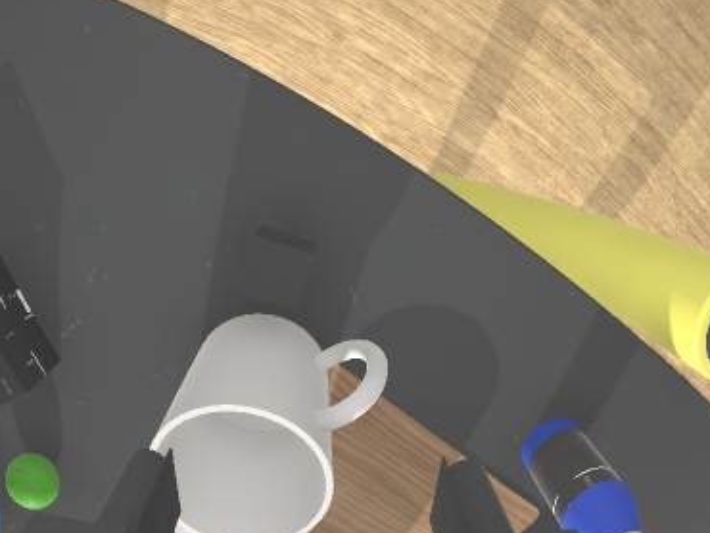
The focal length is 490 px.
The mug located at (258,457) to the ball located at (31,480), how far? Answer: roughly 0.172 m
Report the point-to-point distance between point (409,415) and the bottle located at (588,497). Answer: roughly 0.127 m
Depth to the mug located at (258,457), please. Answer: roughly 0.268 m
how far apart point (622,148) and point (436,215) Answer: roughly 1.235 m
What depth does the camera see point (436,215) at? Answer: roughly 0.277 m
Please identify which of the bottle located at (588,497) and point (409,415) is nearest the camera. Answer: the bottle located at (588,497)
